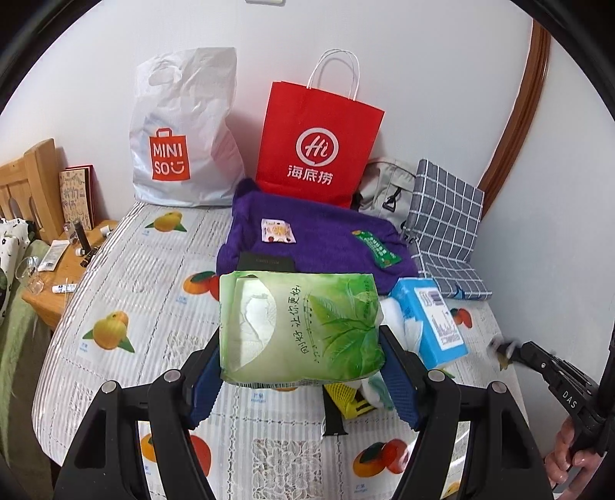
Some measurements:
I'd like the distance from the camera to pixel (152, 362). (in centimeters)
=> 23.0 cm
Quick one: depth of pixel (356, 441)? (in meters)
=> 0.226 m
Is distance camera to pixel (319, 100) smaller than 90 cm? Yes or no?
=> Yes
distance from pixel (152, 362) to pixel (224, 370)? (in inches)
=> 8.8 in
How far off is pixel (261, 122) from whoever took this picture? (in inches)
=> 18.9 in
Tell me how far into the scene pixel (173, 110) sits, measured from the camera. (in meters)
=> 0.275 m
